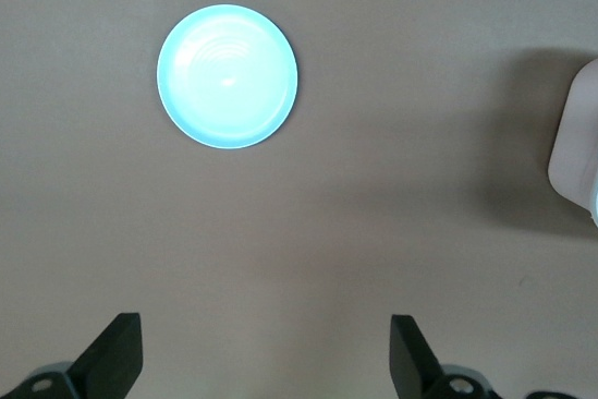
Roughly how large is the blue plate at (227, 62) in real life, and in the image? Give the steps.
Real size ≈ 18.6 cm
Opposite edges: (227, 4), (227, 147)
Size in pixels = 147 − 4 = 143 px
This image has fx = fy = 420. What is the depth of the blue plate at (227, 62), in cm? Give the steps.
Depth = focal length × real size ÷ size in pixels = 420 × 18.6 ÷ 143 = 54.6 cm
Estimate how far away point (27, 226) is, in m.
0.629
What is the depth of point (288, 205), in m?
0.616
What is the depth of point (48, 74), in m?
0.579
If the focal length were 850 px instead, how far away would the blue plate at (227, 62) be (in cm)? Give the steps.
Depth = focal length × real size ÷ size in pixels = 850 × 18.6 ÷ 143 = 110.6 cm
